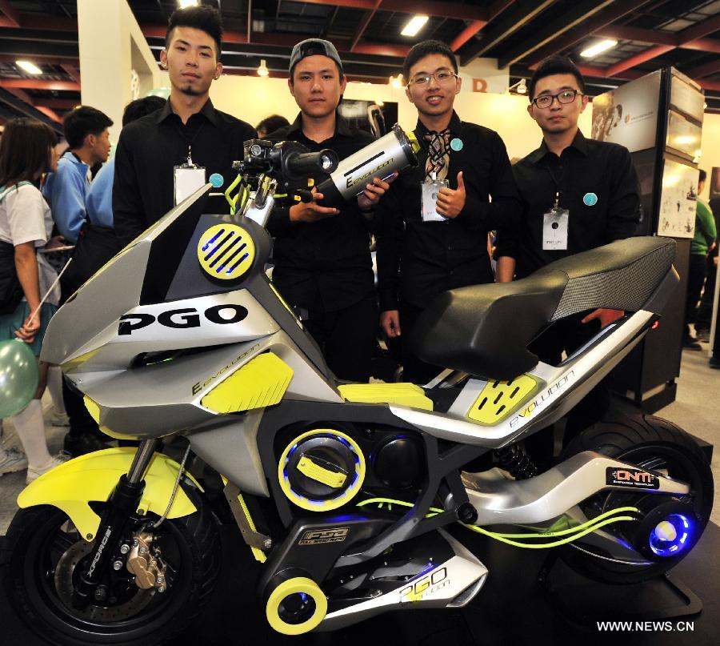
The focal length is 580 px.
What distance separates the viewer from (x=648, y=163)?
356 centimetres

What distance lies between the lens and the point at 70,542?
150 centimetres

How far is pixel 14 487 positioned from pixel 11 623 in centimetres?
122

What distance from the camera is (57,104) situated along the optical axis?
48.5 ft

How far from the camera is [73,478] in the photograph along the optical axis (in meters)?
1.41

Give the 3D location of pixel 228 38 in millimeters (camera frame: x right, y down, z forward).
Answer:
(-2058, -4455, 9023)

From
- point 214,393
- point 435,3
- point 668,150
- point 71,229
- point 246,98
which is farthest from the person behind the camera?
point 435,3

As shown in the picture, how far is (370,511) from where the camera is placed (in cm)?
144

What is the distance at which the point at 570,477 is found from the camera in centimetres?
149

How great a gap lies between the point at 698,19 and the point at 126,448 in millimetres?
10316

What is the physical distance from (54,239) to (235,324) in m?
1.96

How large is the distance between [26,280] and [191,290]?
161cm

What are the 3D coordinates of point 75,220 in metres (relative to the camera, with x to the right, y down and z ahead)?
(-1.35, -0.48, 2.73)

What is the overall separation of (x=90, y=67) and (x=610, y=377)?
479cm

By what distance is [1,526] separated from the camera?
2.29 metres

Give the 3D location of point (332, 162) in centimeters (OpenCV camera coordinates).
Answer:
(-6, -34, 122)

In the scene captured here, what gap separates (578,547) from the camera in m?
1.60

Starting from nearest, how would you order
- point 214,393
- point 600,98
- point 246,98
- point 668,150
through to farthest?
point 214,393 < point 668,150 < point 600,98 < point 246,98

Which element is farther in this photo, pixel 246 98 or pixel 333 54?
pixel 246 98

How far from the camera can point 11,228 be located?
2453 mm

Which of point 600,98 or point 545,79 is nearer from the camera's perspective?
point 545,79

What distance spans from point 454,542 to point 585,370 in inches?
22.1
